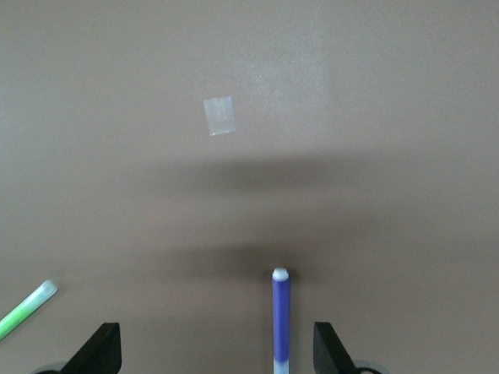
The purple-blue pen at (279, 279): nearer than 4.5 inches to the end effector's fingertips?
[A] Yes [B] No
B
